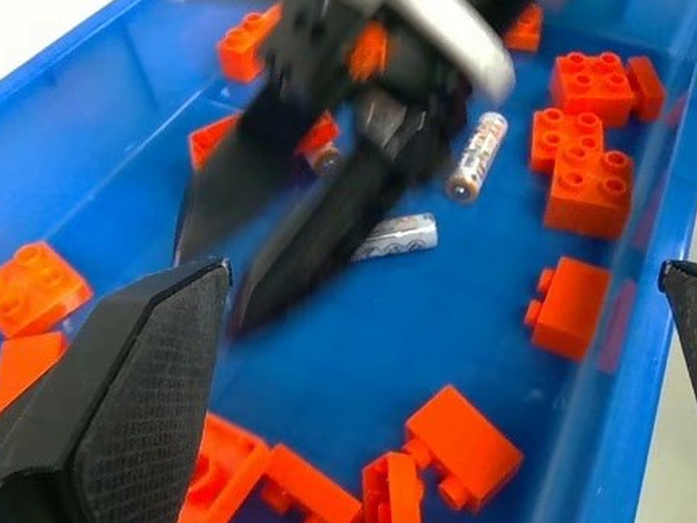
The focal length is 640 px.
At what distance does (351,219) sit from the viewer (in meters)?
0.203

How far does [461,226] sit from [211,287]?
0.168 meters

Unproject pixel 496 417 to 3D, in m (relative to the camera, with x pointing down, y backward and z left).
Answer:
(0.049, -0.200, -0.047)

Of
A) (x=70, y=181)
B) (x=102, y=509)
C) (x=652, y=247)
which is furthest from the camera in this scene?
(x=70, y=181)

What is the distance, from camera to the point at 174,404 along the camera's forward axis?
8.1 centimetres

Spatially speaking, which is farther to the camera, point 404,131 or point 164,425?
point 404,131

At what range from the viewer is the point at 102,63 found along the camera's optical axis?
258 mm

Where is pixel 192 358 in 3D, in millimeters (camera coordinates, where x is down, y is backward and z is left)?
(13, -89, 21)

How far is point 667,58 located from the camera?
0.986 ft

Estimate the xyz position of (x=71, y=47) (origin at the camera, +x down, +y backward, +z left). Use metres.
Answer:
(-0.082, -0.244, 0.106)

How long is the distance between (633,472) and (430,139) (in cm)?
11.8

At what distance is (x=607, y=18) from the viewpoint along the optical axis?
31.5 cm

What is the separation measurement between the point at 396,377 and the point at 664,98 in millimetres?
172

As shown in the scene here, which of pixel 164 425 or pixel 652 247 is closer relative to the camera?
pixel 164 425

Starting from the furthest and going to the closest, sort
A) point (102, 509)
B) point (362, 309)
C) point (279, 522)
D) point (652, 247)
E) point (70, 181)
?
point (70, 181), point (362, 309), point (279, 522), point (652, 247), point (102, 509)

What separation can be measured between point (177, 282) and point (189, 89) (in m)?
0.240

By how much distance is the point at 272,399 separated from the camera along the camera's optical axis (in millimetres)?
209

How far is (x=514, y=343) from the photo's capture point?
0.216m

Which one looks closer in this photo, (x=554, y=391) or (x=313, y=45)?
(x=313, y=45)

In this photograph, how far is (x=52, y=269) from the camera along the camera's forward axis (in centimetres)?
22.1

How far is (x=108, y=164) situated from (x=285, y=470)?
16.4 centimetres

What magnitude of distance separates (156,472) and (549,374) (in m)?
0.159

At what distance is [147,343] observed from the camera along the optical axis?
73 mm
